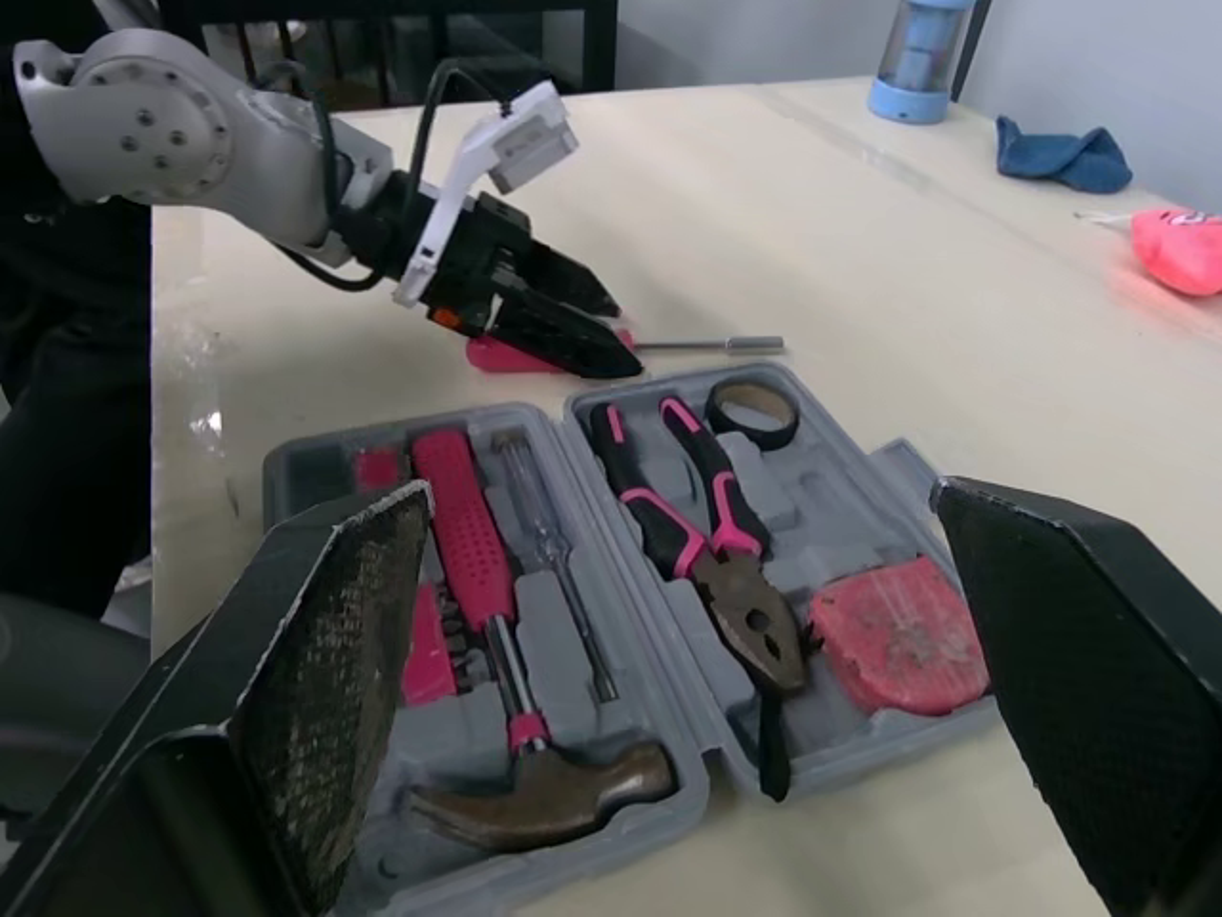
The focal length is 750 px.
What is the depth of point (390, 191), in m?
0.324
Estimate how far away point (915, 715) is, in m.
0.239
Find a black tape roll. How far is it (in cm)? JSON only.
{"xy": [745, 392], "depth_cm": 35.7}
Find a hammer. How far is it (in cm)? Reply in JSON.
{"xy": [562, 801], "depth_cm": 21.1}
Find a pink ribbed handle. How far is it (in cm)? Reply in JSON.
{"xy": [468, 543], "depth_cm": 27.6}
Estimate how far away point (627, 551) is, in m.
0.279
